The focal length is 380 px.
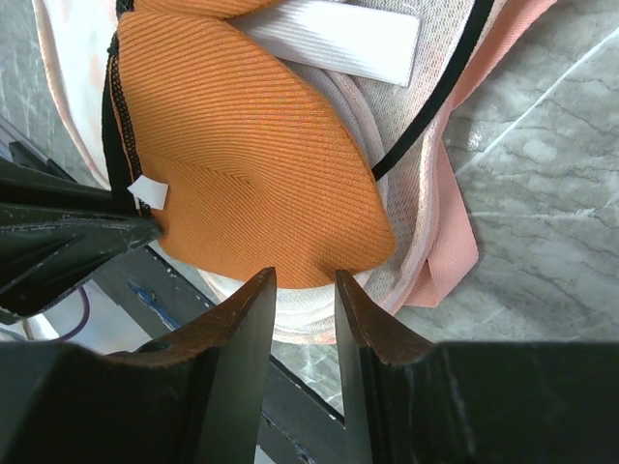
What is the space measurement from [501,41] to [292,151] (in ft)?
0.25

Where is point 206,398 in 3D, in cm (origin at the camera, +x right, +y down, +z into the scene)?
(-1.8, 2.7, 6.1)

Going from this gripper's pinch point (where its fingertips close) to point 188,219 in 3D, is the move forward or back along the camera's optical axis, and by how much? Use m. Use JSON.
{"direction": "forward", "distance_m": 0.046}

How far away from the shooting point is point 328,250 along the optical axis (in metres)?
0.15

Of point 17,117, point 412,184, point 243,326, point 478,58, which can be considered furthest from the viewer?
point 17,117

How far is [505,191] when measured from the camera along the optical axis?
140 mm

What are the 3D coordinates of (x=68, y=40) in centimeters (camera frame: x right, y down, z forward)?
(-19.2, -14.6, 28.9)

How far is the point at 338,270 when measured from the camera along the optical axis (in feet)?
0.46

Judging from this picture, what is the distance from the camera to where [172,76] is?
0.15m

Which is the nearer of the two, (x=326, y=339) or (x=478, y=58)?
(x=478, y=58)

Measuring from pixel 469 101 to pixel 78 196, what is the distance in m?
0.18

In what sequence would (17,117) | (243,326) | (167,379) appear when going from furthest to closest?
(17,117)
(243,326)
(167,379)

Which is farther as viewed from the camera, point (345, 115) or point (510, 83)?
point (345, 115)

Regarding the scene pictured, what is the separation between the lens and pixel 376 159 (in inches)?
6.00

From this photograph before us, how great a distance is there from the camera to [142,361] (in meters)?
0.06

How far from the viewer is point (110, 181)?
200 mm

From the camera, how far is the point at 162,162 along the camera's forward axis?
7.37 inches

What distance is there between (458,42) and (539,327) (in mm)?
112

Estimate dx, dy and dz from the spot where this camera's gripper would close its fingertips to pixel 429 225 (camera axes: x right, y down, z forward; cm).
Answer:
(5.0, -2.0, 0.1)

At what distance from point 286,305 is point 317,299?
22 mm

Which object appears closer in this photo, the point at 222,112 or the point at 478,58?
the point at 478,58

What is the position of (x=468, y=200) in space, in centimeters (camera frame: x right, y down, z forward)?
(6.0, -1.2, 15.0)

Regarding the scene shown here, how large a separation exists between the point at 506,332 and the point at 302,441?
20.1 cm

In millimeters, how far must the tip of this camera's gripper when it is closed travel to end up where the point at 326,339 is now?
52

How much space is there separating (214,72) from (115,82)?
60mm

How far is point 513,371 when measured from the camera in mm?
32

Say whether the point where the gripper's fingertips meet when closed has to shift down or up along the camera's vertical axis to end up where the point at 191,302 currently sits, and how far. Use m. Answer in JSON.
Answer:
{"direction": "down", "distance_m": 0.044}
